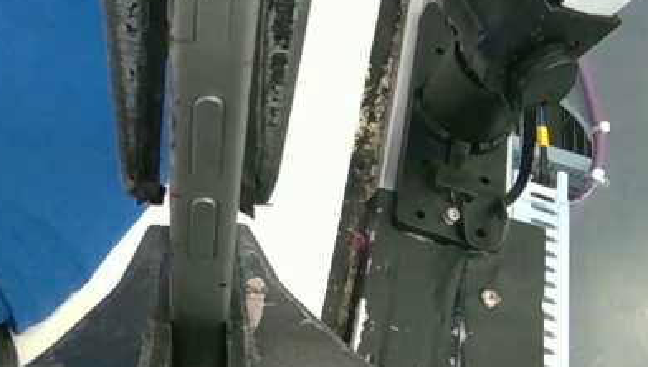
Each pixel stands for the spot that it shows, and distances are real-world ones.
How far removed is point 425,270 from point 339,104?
12.8cm

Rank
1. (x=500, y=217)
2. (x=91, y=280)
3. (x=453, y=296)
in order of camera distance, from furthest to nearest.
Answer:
(x=500, y=217)
(x=453, y=296)
(x=91, y=280)

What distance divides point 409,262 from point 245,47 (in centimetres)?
39.0

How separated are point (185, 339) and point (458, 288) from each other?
37.3 centimetres

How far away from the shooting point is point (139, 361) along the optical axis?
78 millimetres

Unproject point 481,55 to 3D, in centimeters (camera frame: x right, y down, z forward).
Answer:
(8.5, -7.1, 40.9)

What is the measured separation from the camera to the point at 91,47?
0.45m

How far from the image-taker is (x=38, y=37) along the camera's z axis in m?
0.43

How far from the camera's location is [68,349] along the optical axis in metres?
0.08

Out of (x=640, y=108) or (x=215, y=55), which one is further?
(x=640, y=108)

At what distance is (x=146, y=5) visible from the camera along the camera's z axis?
0.08m

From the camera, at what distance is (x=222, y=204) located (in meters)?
0.08

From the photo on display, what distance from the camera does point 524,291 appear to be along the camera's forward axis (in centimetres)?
46.7

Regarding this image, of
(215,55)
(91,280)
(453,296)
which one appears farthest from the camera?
(453,296)

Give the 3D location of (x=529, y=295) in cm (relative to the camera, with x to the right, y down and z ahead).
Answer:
(12.3, 6.8, 46.6)

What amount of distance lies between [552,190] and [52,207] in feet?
1.09

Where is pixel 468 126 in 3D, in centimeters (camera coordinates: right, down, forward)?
(9.1, -3.8, 48.1)

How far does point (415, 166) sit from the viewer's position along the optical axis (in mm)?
482

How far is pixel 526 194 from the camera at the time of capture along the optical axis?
50.7cm

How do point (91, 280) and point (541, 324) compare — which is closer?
point (91, 280)

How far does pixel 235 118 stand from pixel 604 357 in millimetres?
435

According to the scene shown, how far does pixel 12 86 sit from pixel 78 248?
4.71 inches

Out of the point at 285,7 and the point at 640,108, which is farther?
the point at 640,108
